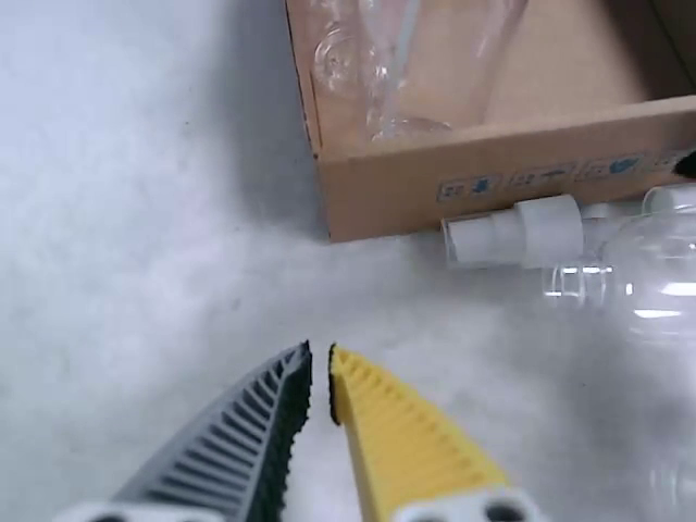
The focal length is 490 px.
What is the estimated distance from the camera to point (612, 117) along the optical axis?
0.13m

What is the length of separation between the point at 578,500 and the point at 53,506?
156mm

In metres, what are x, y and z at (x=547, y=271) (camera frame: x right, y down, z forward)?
(0.070, 0.003, 0.174)

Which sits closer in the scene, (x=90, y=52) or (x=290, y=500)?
(x=290, y=500)

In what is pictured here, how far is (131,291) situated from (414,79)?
13.5cm

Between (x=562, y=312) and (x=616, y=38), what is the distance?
123 mm

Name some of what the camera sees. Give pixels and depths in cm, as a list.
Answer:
- bottle (642, 284): 17.3 cm

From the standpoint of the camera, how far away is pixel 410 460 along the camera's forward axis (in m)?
0.09

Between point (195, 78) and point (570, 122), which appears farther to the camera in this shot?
point (195, 78)

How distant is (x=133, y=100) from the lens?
196mm

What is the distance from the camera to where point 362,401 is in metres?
0.11

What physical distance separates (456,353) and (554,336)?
0.03 m

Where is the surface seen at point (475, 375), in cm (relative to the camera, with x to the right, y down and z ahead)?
(4.1, 3.7, 16.1)

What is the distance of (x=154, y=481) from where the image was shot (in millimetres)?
81

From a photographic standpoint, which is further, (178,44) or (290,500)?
(178,44)

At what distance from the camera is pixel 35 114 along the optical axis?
193 mm

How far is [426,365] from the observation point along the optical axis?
0.531 ft

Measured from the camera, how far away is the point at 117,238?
0.18 m
